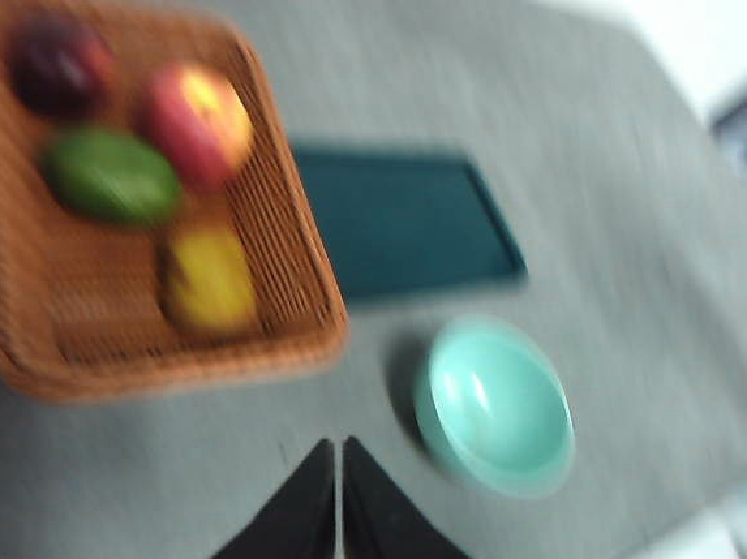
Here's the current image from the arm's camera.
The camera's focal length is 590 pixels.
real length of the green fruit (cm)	8.7
